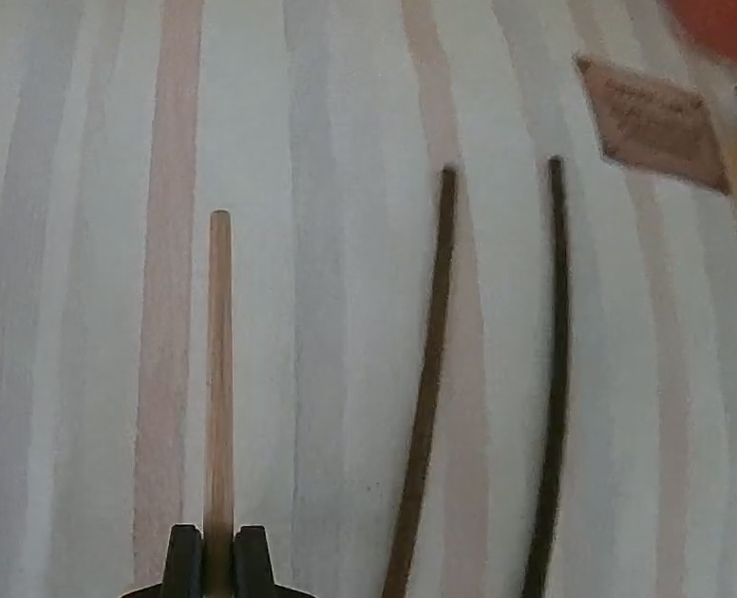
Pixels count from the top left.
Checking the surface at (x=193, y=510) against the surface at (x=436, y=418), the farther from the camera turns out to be the surface at (x=436, y=418).
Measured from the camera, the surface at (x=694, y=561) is 20.6 cm away.
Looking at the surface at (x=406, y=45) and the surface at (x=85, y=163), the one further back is the surface at (x=406, y=45).
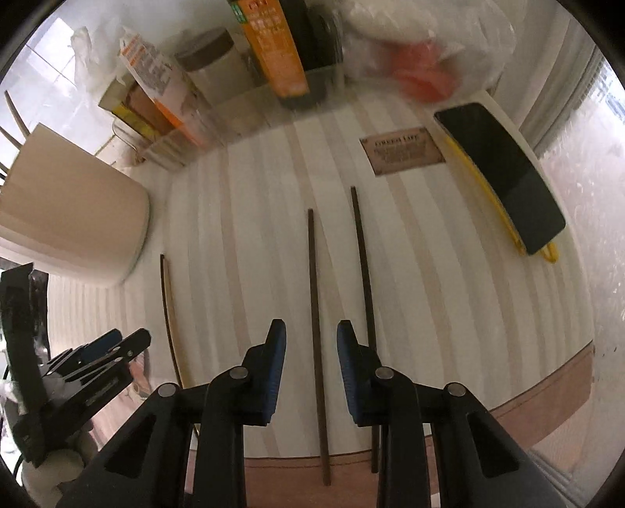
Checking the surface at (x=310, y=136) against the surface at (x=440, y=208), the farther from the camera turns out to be the surface at (x=310, y=136).
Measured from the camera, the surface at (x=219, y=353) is 24.0 cm away.
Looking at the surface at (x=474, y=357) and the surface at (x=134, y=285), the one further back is the surface at (x=134, y=285).
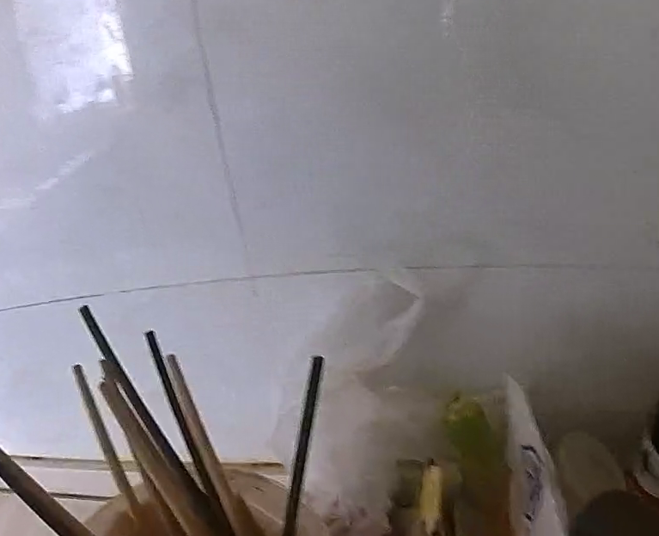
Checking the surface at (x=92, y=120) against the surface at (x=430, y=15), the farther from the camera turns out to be the surface at (x=92, y=120).
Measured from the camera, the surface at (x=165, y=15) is 25.7 cm away.
